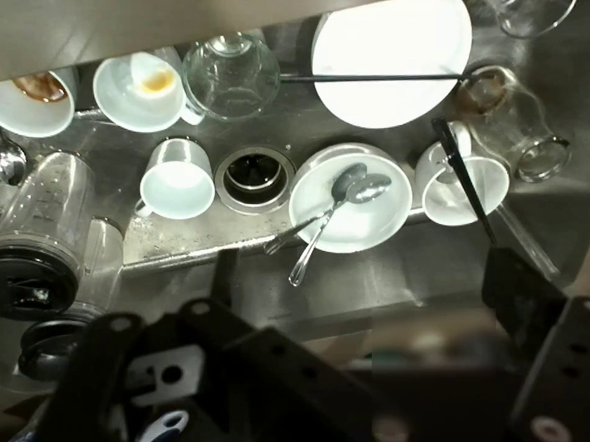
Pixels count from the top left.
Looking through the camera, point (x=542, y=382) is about 0.082 m away.
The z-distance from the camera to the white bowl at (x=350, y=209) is 0.659 m.
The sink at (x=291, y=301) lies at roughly 0.641 m from the camera.
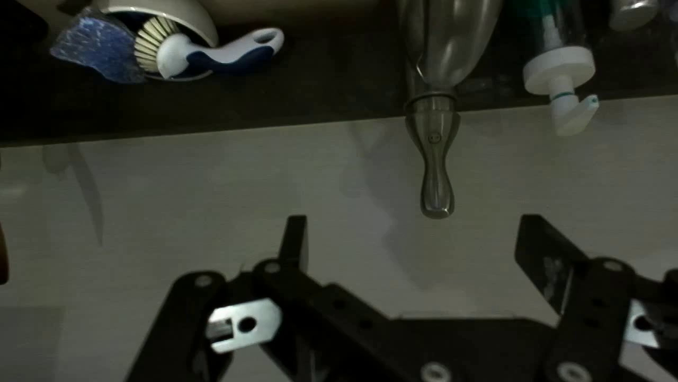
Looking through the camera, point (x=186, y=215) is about 0.486 m away.
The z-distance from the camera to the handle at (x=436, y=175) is 0.317 m.
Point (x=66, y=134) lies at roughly 0.523 m from the camera.
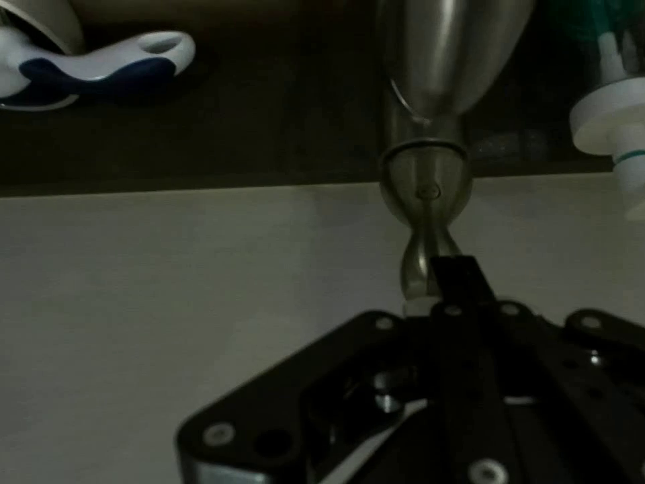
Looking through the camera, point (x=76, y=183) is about 0.399 m away.
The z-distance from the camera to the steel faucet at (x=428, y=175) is 0.239 m.
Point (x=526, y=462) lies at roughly 0.078 m from the camera.
